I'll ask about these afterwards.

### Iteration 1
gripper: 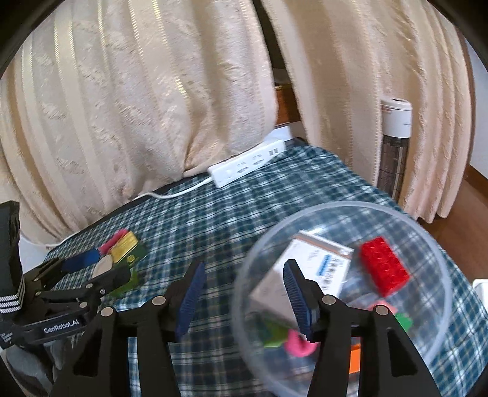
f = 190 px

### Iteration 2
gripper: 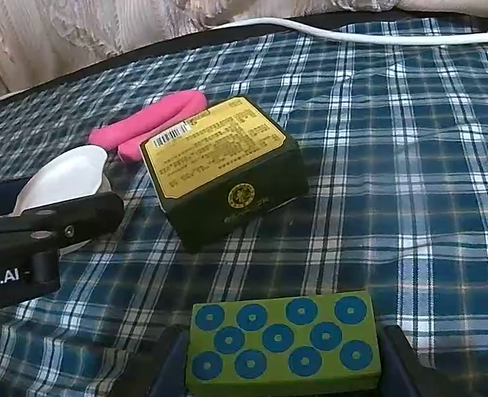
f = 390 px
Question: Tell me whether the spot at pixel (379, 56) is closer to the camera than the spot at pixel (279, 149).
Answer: no

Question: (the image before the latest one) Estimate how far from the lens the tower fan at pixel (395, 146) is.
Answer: The camera is 15 inches from the tower fan at pixel (395, 146).

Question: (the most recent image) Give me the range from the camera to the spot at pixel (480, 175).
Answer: Maybe 6 inches.

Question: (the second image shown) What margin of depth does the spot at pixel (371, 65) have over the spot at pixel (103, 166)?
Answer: Around 3 inches deeper.

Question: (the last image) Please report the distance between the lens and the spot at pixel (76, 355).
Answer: Somewhere near 6 inches.

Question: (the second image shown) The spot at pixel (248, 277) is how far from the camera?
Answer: Approximately 6 inches.

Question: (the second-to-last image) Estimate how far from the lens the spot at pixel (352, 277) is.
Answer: Around 7 inches.

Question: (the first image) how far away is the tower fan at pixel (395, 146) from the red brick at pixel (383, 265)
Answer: approx 17 inches

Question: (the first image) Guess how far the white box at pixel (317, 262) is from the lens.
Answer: It's roughly 6 inches from the lens.

